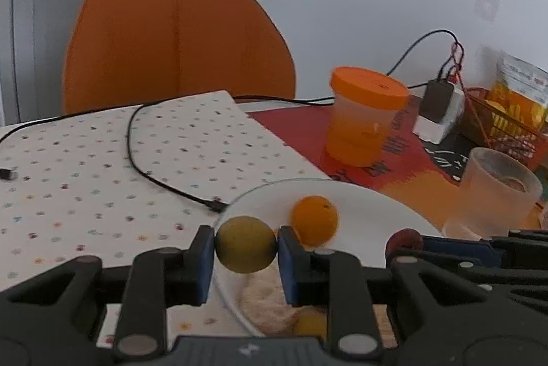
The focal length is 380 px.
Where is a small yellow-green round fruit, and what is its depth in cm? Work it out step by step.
Position in the image: (245, 244)
Edge pixels: (246, 215), (246, 273)
Size in pixels = 273 - 215 = 58 px
Actual size ≈ 2.3 cm
Depth = focal length * actual size / size in pixels = 380 * 2.3 / 58 = 15.1 cm
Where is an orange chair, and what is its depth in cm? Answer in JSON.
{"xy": [176, 46], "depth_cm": 70.3}
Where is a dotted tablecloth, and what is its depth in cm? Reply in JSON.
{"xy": [0, 203], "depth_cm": 28.4}
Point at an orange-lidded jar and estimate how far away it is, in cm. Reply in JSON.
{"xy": [365, 122], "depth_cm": 42.5}
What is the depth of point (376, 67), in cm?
90.5
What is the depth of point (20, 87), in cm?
136.5
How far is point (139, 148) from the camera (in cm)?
40.6
